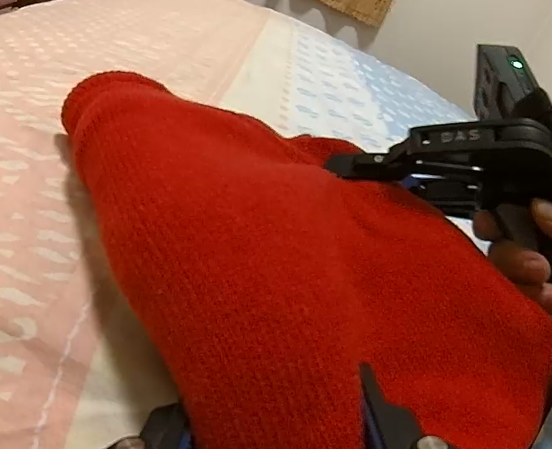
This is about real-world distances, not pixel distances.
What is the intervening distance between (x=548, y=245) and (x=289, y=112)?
283 millimetres

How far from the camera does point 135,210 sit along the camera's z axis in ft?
0.40

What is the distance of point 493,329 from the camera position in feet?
0.47

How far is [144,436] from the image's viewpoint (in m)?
0.08

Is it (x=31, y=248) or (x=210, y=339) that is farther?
(x=31, y=248)

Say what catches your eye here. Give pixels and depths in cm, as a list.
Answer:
- red knit garment (291, 288): 10.4 cm

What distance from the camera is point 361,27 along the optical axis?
6.472 ft

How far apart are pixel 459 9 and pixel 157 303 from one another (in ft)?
8.00

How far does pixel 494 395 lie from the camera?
0.13m

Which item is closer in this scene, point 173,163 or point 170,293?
point 170,293

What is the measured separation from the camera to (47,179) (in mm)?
162

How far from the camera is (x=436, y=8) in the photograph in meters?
1.85

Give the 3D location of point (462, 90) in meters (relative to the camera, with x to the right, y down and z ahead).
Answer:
(1.156, -0.876, 2.124)

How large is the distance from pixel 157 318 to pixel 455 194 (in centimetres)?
20.1

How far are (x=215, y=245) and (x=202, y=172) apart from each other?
3.5 centimetres

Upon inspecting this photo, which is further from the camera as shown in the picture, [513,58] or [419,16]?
[419,16]

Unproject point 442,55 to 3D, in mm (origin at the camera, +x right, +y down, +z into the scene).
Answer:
(983, -1045, 2014)

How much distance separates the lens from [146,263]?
110 mm
